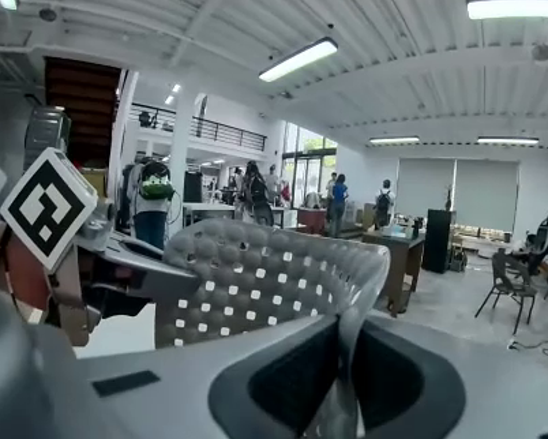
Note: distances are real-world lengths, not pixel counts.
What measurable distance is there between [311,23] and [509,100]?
121.95 inches

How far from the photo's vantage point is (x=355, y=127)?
13.738 feet

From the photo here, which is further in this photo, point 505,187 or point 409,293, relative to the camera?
point 505,187

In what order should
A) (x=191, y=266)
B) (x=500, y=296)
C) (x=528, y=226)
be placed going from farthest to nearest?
(x=528, y=226) > (x=500, y=296) > (x=191, y=266)

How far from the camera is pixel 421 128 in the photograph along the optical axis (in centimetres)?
332.2

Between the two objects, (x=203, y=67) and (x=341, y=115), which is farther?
(x=341, y=115)

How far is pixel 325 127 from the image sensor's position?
447.7cm

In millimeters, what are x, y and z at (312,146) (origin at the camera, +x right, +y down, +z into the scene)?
(952, -1924, 5180)

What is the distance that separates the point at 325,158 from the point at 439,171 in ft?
9.520

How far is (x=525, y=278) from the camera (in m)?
1.001

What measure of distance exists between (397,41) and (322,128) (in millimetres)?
2936

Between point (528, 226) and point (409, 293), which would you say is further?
point (528, 226)

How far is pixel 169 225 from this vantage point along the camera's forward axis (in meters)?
2.970

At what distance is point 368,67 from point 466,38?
1.260m

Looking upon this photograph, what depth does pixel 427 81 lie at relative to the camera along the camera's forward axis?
197.4 cm

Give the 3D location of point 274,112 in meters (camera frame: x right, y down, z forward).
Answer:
(-0.072, -2.085, 3.846)

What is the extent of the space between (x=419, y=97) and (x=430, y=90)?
0.891 ft

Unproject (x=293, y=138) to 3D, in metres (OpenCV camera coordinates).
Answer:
(0.467, -2.232, 5.485)

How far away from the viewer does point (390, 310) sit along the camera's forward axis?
167.8 cm

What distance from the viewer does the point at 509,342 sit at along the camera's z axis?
800mm

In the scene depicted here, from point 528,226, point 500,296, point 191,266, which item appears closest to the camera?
point 191,266

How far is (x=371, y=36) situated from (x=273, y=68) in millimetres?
1178

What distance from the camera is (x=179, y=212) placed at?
10.140 ft
